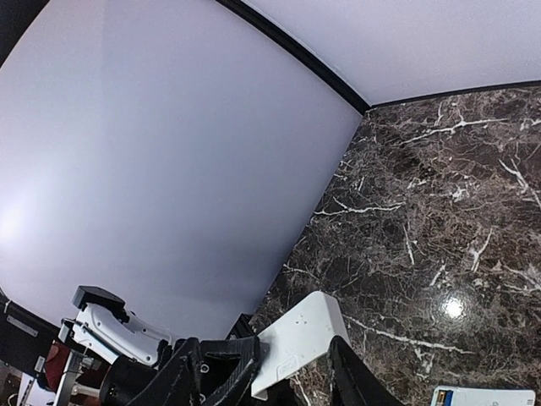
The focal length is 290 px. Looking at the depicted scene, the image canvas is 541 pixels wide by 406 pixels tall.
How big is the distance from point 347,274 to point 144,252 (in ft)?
1.563

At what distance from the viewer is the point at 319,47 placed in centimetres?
70.0

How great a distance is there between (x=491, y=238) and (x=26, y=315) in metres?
1.016

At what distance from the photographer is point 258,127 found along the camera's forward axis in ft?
2.428

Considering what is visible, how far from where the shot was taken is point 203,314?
2.433 feet

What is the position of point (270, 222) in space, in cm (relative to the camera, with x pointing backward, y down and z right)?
(-77.5, 4.9, 2.2)

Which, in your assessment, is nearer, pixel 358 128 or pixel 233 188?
pixel 233 188

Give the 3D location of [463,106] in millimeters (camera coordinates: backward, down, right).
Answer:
(-473, -200, 413)

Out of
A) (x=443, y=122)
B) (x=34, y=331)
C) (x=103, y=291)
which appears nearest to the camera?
(x=103, y=291)

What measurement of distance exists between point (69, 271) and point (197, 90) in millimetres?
559

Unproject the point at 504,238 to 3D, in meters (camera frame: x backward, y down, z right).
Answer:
(-0.306, 0.049, 0.339)

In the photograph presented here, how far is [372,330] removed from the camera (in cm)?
42.8

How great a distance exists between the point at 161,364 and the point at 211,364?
168mm

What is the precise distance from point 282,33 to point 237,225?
54.2 cm

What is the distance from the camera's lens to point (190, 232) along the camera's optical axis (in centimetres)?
70.5

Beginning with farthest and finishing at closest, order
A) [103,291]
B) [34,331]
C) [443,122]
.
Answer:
[34,331], [443,122], [103,291]

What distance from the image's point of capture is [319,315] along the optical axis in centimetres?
11.8

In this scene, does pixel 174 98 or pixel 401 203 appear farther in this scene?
pixel 174 98

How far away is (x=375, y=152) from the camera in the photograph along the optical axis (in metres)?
0.668

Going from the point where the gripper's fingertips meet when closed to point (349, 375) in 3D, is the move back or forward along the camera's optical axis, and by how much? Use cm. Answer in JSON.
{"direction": "back", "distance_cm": 2.7}

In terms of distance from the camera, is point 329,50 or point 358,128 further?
point 358,128

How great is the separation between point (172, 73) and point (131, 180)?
282 millimetres

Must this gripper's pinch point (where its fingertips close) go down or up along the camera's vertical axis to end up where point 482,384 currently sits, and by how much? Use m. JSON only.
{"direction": "down", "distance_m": 0.168}

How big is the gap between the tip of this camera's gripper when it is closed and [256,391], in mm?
45

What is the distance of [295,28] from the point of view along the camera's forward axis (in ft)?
2.211

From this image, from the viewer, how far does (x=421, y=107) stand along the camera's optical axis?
59.1 cm

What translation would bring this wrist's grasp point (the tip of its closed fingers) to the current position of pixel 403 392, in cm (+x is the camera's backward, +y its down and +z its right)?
(-22.3, 21.6, 20.0)
